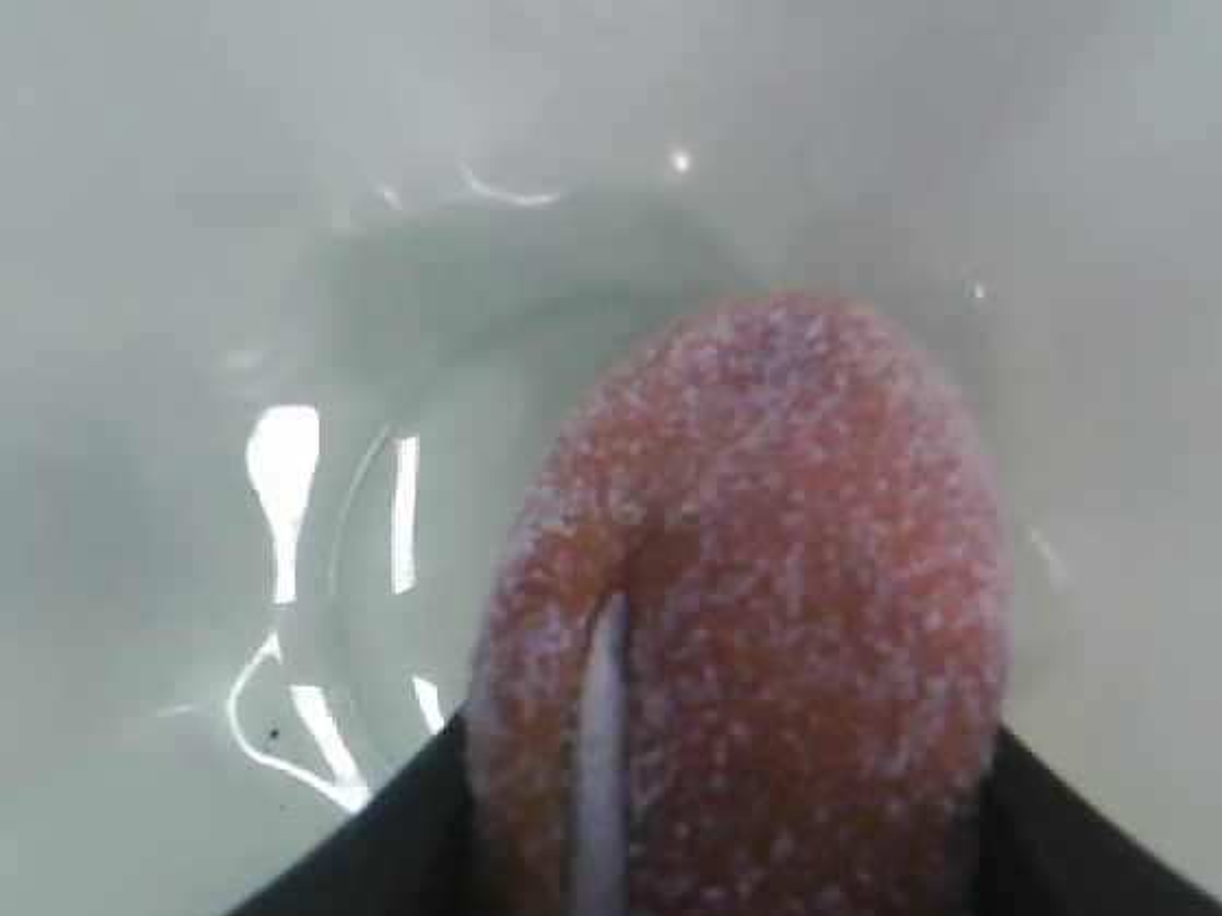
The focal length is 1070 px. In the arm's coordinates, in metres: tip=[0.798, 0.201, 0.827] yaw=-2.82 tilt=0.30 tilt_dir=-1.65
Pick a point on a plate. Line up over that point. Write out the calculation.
Plate: pixel (265, 263)
Spot straight below the gripper: (721, 772)
Gap right in the picture ~ -0.053 m
Gap up in the picture ~ 0.058 m
Picture right, in the arm's axes = (cos(yaw), sin(yaw)) = (cos(-2.82), sin(-2.82)) = (-0.949, -0.316)
Picture up, in the arm's axes = (-sin(yaw), cos(yaw)) = (0.316, -0.949)
Move = gap right * picture right + gap up * picture up = -0.053 * (-0.949, -0.316) + 0.058 * (0.316, -0.949) = (0.069, -0.038) m
Target = tip + move = (0.798, 0.201) + (0.069, -0.038) = (0.867, 0.163) m
Length of the move = sqrt(0.069**2 + (-0.038)**2) = 0.079 m
Lined up already (within 0.02 m)? 0.079 >= 0.02, so no
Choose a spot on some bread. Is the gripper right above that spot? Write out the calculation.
Bread: pixel (766, 635)
Spot straight below the gripper: (721, 772)
Gap right in the picture ~ 0.001 m
Gap up in the picture ~ 0.022 m
Picture right, in the arm's axes = (cos(yaw), sin(yaw)) = (cos(-2.82), sin(-2.82)) = (-0.949, -0.316)
Picture up, in the arm's axes = (-sin(yaw), cos(yaw)) = (0.316, -0.949)
Move = gap right * picture right + gap up * picture up = 0.001 * (-0.949, -0.316) + 0.022 * (0.316, -0.949) = (0.006, -0.021) m
Target = tip + move = (0.798, 0.201) + (0.006, -0.021) = (0.804, 0.180) m
Length of the move = sqrt(0.006**2 + (-0.021)**2) = 0.022 m
Lined up (within 0.02 m)? 0.022 >= 0.02, so no
